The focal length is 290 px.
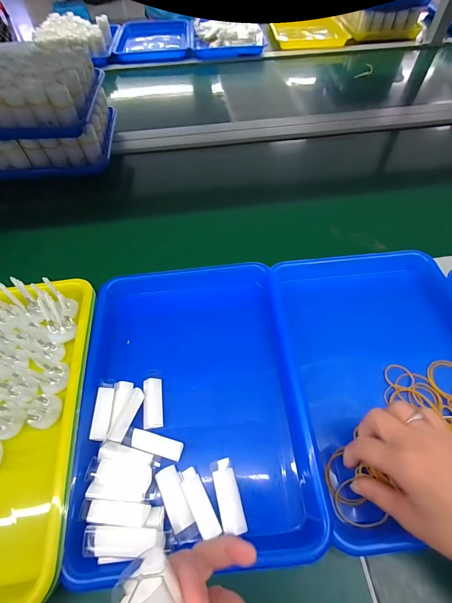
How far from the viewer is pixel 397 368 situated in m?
0.36

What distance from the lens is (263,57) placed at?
105.1 cm

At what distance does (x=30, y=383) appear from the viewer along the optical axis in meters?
0.34

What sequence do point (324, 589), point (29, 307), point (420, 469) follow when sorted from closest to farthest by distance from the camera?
1. point (420, 469)
2. point (324, 589)
3. point (29, 307)

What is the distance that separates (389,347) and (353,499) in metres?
0.22

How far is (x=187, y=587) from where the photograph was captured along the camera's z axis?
17.3cm

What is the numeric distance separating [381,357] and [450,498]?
235 mm

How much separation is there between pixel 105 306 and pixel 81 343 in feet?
0.22

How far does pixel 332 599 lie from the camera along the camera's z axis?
0.863ft

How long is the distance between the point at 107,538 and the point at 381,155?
1539 mm

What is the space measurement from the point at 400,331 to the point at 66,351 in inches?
18.12

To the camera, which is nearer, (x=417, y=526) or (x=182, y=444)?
(x=417, y=526)

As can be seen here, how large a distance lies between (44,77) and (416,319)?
740 millimetres

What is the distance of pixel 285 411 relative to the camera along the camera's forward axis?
33.7 cm

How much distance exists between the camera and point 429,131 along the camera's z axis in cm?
200.2

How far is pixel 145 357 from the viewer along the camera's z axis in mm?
378

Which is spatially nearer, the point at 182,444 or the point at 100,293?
the point at 182,444

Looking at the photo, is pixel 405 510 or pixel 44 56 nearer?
pixel 405 510

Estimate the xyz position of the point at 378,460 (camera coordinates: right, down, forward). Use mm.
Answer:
(130, 135, 247)

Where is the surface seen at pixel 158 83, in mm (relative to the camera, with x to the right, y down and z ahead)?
(-244, -784, 1048)

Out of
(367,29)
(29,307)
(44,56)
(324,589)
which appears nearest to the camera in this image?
(324,589)

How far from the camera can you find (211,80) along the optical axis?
101.7 centimetres

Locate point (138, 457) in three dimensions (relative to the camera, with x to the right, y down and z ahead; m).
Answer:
(-0.106, 0.188, 0.351)
